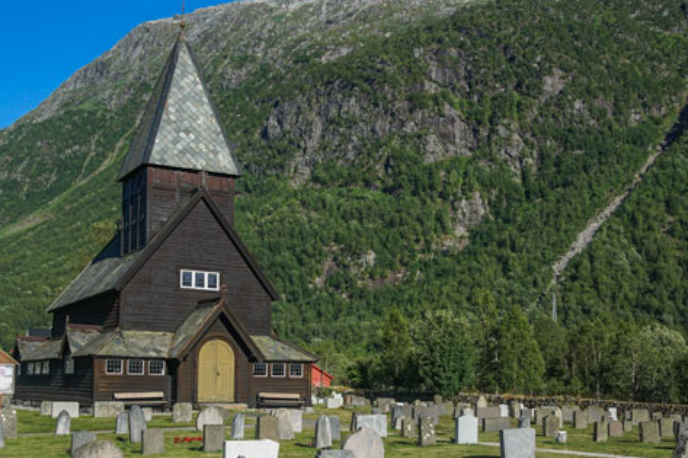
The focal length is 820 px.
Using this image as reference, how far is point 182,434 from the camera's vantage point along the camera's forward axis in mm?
26939

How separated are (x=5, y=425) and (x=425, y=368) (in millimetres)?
48615

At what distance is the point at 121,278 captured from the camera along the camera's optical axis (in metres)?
42.3

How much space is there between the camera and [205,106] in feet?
169

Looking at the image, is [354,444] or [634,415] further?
[634,415]

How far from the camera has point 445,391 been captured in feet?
222

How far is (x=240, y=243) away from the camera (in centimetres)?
4613

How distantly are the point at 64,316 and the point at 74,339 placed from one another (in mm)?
9891

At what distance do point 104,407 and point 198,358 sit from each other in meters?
6.94

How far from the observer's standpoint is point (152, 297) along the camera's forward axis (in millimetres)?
43138

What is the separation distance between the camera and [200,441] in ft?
78.2

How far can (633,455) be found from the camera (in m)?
22.9

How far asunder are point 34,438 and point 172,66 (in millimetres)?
31175

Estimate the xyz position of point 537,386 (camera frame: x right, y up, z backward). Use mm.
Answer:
(18355, -14913, -77078)

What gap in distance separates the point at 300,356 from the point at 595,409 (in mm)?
16122

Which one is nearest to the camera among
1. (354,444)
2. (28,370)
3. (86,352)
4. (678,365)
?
(354,444)

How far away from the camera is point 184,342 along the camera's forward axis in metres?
40.9

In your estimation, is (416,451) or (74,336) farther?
(74,336)

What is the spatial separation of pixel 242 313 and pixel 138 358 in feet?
23.7

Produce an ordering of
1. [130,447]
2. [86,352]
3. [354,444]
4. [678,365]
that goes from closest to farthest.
[354,444] → [130,447] → [86,352] → [678,365]

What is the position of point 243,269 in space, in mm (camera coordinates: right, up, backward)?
(-5688, -2315, -46303)

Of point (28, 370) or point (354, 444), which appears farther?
point (28, 370)

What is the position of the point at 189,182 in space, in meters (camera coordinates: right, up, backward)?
(-9.07, 2.73, -48.24)
